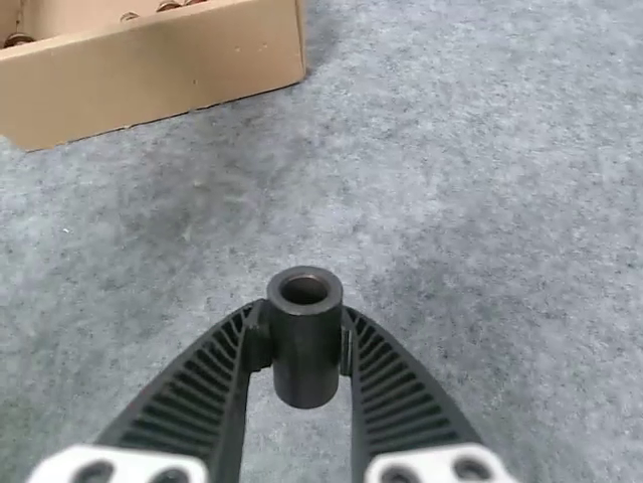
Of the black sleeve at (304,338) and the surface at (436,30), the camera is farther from the surface at (436,30).
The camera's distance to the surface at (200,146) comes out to 11.2 inches.
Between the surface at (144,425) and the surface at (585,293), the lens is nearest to the surface at (144,425).
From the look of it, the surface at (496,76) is 11.9 inches from the camera.
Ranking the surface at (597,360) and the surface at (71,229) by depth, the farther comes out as the surface at (71,229).
